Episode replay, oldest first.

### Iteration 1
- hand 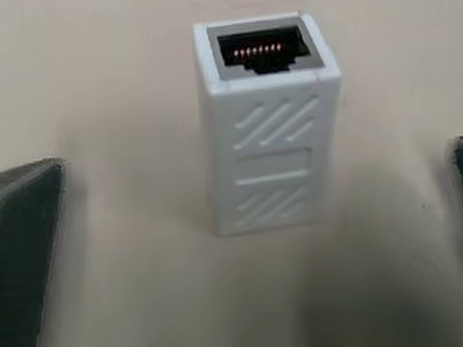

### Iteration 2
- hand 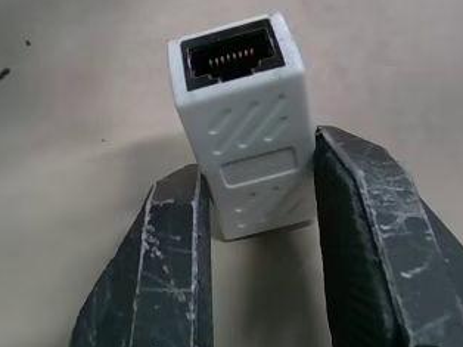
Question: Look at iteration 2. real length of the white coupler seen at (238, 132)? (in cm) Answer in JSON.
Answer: {"answer_cm": 3.6}

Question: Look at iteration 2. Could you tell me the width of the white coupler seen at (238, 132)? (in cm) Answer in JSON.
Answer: {"answer_cm": 1.8}

